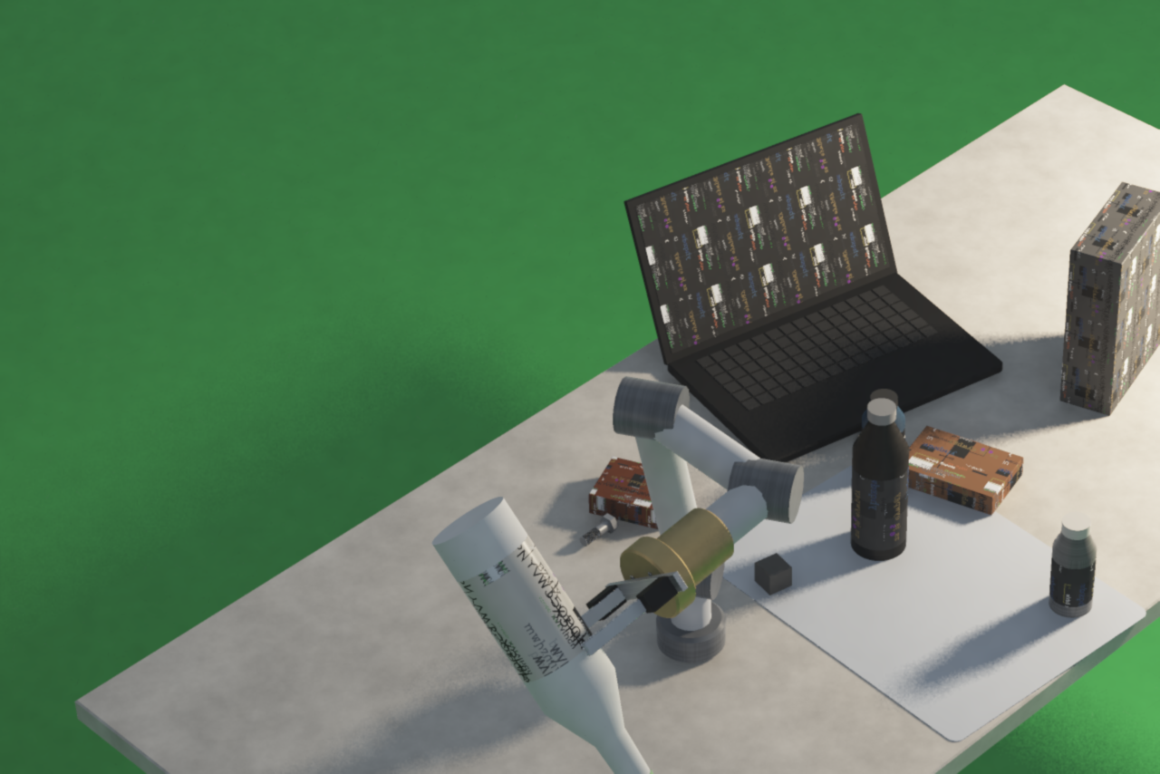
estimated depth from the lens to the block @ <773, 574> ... 3.53 m
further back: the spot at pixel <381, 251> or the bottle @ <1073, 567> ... the spot at pixel <381, 251>
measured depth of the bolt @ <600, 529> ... 3.63 m
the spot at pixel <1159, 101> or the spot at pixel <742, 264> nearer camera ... the spot at pixel <742, 264>
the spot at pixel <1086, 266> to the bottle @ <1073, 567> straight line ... 0.38 m
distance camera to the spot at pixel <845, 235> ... 3.94 m
